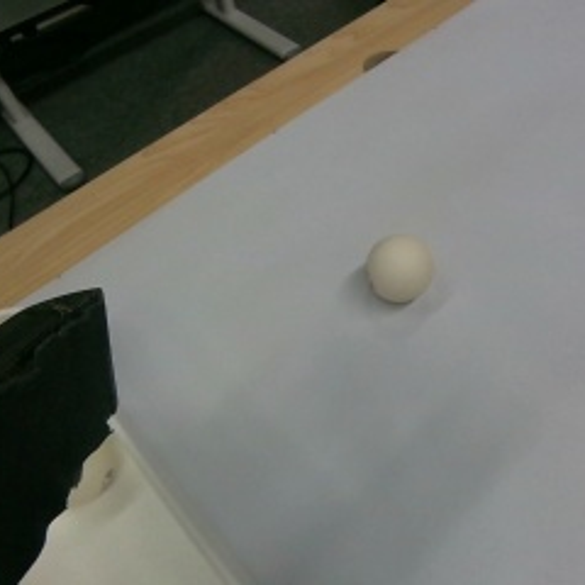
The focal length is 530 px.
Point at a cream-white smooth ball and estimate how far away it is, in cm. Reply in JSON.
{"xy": [400, 266], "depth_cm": 30.1}
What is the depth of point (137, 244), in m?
0.38
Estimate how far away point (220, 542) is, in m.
0.26
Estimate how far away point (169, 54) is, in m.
1.73
